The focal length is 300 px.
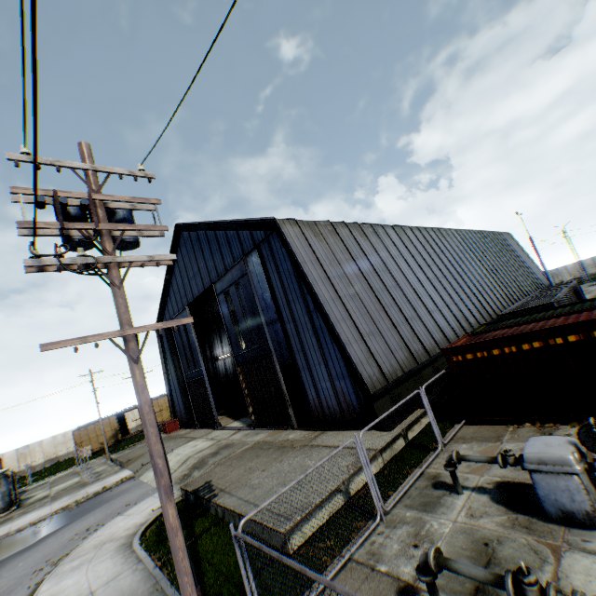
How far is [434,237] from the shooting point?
2712 cm

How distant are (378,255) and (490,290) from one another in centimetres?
1521

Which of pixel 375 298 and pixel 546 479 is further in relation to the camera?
pixel 375 298

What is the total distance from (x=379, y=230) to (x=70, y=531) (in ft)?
80.5

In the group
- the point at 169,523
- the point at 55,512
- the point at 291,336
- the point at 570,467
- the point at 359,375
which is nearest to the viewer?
the point at 169,523

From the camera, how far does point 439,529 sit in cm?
673

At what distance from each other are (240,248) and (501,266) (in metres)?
31.0

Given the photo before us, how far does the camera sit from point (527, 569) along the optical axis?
3.71m

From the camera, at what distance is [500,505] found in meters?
6.85

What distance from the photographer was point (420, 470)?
9.00 m

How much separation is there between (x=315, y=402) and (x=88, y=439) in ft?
123

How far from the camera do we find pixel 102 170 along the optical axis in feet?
19.3

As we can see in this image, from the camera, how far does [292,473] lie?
433 inches

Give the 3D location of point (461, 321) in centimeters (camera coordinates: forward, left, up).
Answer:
(2084, -1143, -166)

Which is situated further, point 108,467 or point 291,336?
point 108,467

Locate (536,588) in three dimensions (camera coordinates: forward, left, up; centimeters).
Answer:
(358, -287, -348)

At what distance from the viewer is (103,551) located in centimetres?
1085

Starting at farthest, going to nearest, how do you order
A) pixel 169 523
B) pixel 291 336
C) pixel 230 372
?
pixel 230 372 → pixel 291 336 → pixel 169 523

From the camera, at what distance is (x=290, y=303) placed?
52.3 ft

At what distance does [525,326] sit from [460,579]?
9238mm

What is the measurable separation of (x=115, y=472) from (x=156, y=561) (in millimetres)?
17274

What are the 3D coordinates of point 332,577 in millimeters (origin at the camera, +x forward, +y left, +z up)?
(6352, -744, -5965)

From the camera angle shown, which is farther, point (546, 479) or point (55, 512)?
point (55, 512)
